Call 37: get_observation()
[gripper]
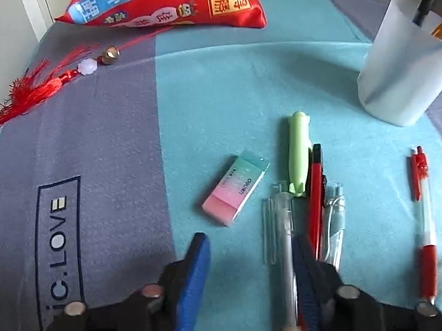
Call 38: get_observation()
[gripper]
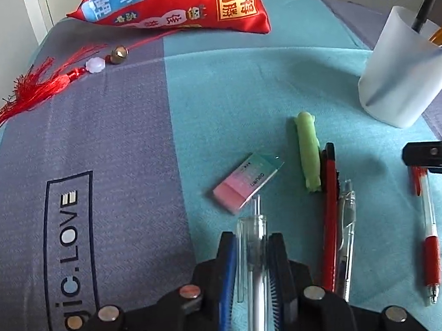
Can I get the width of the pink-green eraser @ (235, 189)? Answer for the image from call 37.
2 cm
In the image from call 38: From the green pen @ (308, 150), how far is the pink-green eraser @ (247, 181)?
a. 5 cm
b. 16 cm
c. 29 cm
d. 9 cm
a.
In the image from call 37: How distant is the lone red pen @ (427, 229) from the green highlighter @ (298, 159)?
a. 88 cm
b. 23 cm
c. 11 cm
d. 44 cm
c.
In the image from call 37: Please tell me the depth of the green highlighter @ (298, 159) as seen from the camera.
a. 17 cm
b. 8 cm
a.
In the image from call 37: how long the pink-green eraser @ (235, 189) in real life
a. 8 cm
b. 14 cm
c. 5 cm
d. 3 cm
c.
